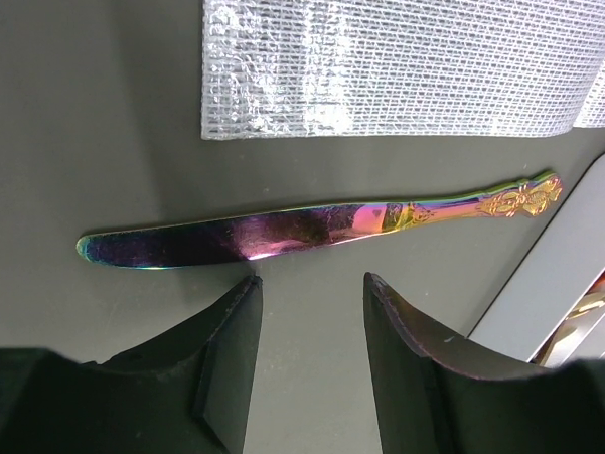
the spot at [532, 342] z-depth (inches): 8.9
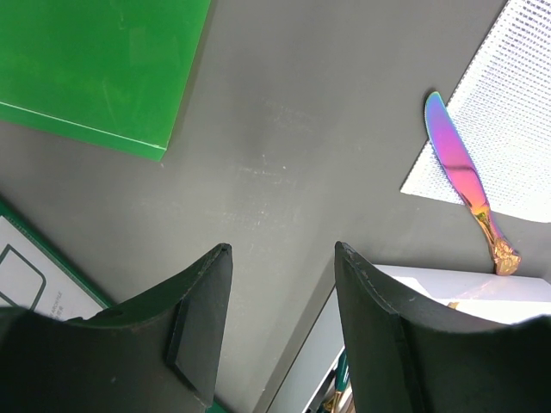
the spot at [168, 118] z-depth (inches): 5.9
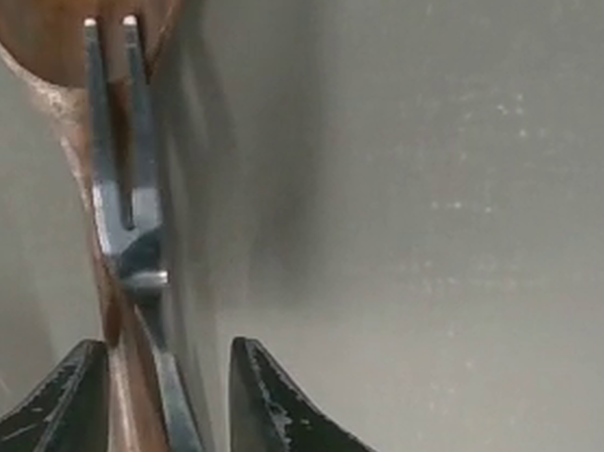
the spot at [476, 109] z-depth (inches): 5.3
